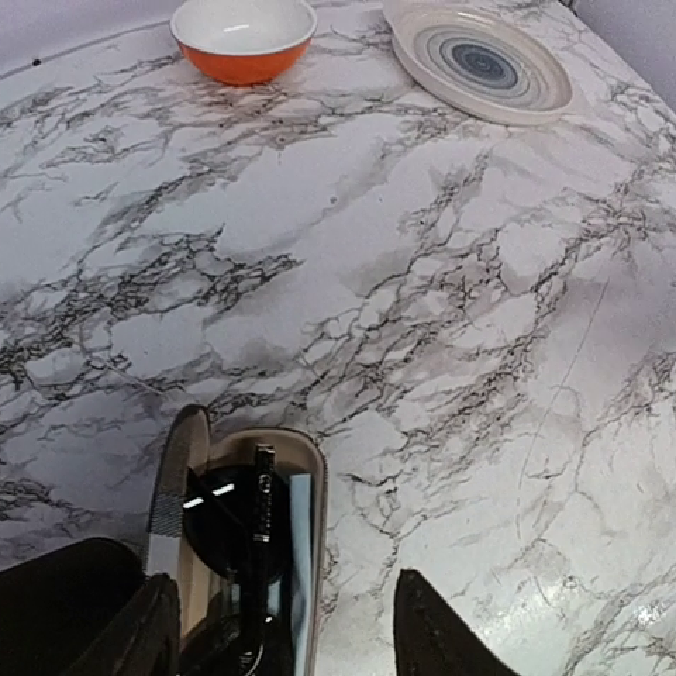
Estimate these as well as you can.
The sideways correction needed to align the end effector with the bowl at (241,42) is 36 mm to the left.
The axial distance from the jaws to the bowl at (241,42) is 372 mm.
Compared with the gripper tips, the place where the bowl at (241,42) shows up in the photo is higher.
